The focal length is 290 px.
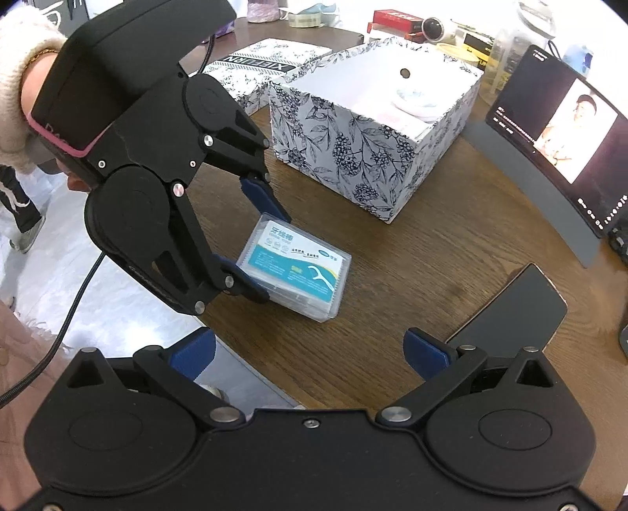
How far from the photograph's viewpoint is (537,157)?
0.35 metres

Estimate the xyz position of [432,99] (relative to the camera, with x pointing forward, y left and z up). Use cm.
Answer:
(38.3, -19.2, 24.5)

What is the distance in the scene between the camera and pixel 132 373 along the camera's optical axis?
0.07 metres

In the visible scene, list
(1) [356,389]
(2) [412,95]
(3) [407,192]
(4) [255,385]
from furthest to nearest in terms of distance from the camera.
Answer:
(4) [255,385] → (2) [412,95] → (3) [407,192] → (1) [356,389]

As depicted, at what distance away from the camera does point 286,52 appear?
44.8 centimetres

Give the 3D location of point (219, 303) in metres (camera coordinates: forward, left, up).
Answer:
(0.247, 0.081, -0.044)

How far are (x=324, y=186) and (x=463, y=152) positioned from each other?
22.5 cm

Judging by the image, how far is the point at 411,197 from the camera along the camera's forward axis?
1.022 ft

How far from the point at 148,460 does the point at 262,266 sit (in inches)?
7.14

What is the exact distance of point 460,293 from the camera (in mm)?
254

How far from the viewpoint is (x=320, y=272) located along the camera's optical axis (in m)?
0.23

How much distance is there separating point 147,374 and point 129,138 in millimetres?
108

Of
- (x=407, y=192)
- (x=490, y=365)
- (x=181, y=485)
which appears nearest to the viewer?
(x=181, y=485)

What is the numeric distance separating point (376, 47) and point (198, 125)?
13.05 inches

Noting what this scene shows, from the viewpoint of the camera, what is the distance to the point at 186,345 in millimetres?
97

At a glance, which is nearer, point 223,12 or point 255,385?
point 223,12

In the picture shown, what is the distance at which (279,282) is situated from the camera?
213 millimetres

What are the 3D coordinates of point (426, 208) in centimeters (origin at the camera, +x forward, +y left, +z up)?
(30.5, -12.9, 5.2)

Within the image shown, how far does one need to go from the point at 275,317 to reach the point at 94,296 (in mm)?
1264

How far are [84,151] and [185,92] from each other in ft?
0.22

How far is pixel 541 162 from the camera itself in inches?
13.72

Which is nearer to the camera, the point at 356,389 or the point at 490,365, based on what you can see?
the point at 490,365

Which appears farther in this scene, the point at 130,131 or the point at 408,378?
the point at 408,378
